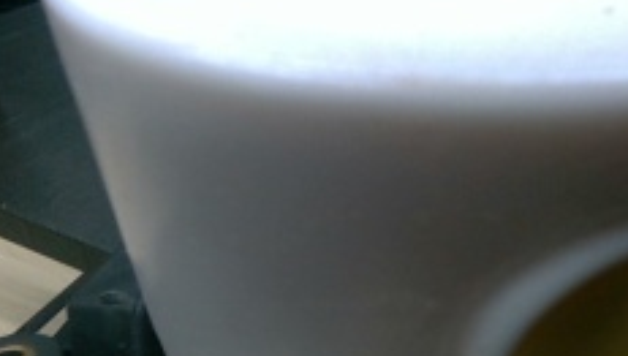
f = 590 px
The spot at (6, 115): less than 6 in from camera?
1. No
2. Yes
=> 1
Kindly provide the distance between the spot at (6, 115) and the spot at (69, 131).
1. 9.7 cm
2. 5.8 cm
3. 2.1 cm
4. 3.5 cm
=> 4
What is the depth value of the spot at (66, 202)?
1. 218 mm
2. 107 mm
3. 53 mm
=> 1
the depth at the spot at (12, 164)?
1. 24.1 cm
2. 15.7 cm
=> 1
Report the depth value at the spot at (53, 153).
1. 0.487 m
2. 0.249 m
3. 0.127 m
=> 2
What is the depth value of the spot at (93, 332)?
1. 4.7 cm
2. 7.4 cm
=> 2
